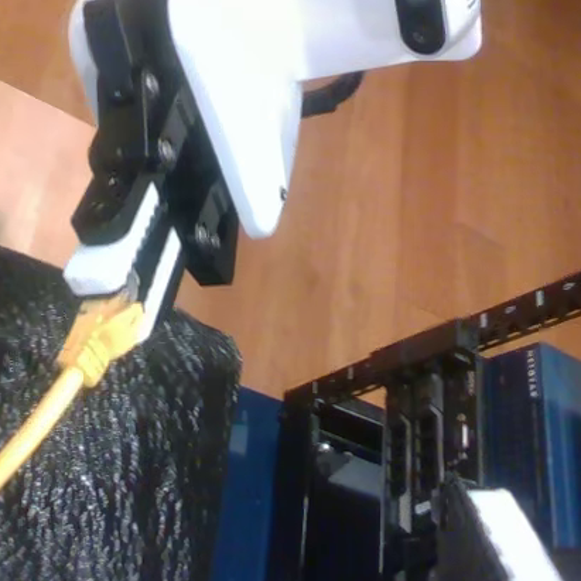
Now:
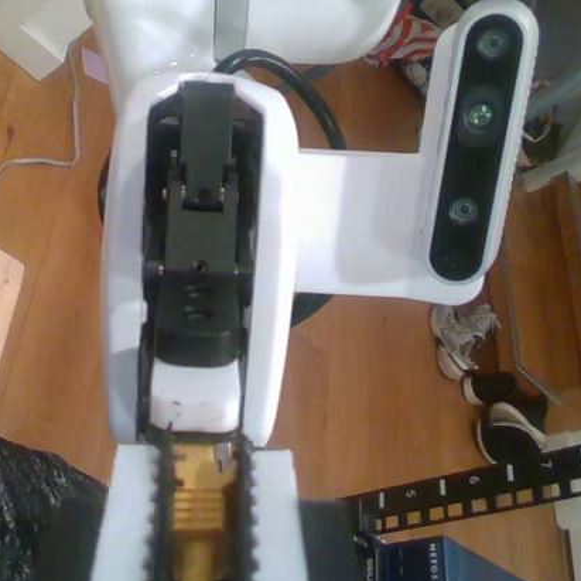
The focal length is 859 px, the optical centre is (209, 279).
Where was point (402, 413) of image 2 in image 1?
out of view
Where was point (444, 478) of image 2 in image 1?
[541, 290]
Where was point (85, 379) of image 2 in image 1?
[252, 287]
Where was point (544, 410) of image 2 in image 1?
out of view
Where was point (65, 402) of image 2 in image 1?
[235, 309]
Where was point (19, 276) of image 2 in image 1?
hidden
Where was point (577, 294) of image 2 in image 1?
out of view
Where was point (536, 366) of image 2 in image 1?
out of view
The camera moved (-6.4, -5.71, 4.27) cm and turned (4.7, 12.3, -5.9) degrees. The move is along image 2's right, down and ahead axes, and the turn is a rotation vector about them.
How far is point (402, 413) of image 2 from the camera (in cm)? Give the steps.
Same point in image 1: out of view, so can't triangulate
Estimated depth ≈ 311.3 cm
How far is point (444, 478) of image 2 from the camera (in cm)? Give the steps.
Same point in image 1: (541, 290)
Lens distortion: small
Without the rotation = (541, 290) rotated by (-4.7, -12.3, 5.9) degrees = (338, 381)
Parallax in x = 338 − 444 = -106 px
Pixels from centre = 338 − 209 = 129 px
Depth = (focal length × move right − pixels from centre × move ahead) ÷ parallax = (859 × (-6.4) − 129 × 4.27) ÷ (-106) = (-5497.6 − 550.83) ÷ (-106) = -6048.43 ÷ (-106) = 57.1 cm
